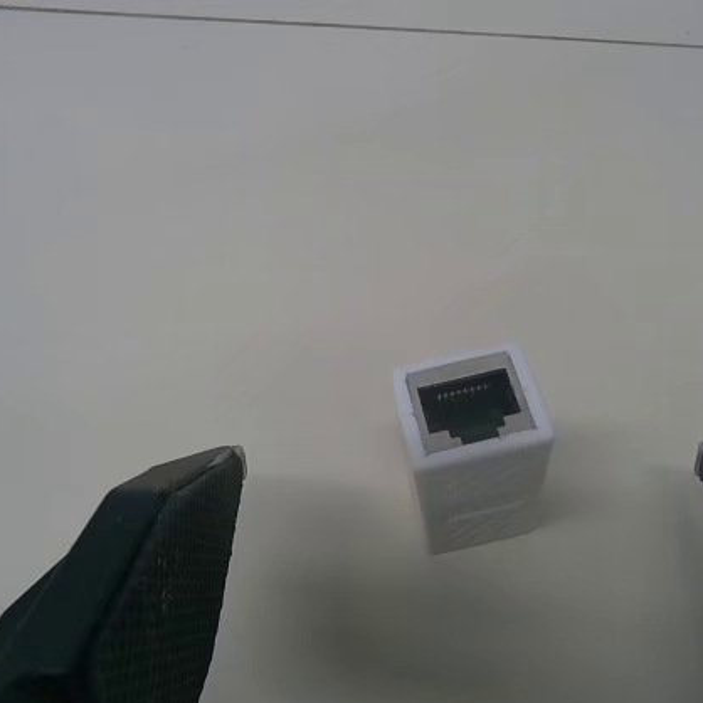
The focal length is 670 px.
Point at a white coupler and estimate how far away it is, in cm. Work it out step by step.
Location: (475, 444)
Endpoints: (413, 462), (553, 432)
Size in the image = sqrt((553 - 413)^2 + (462 - 432)^2) = 143 px
Physical size: about 2.0 cm
Depth = focal length * physical size / size in the image = 670 * 2.0 / 143 = 9.4 cm
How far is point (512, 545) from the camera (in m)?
0.112
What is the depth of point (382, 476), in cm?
11.8
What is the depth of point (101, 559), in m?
0.064
